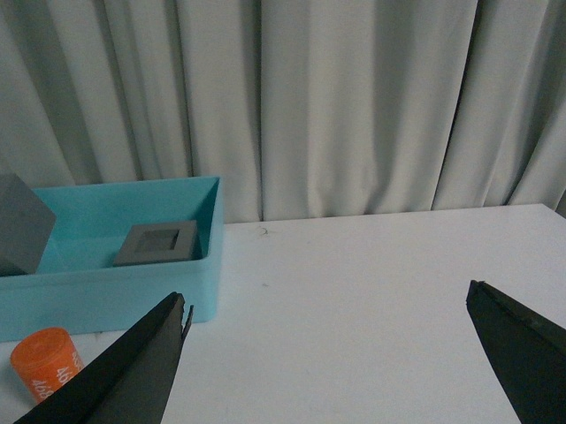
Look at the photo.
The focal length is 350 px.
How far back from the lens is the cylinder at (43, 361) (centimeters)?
approximately 30.0 cm
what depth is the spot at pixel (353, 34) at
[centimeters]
approximately 49.5 cm
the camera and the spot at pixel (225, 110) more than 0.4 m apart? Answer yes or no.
yes
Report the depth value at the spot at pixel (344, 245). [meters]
approximately 0.571 m
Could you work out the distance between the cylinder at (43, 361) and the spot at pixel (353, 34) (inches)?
approximately 20.7 in
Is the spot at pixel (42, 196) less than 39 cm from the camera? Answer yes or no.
no
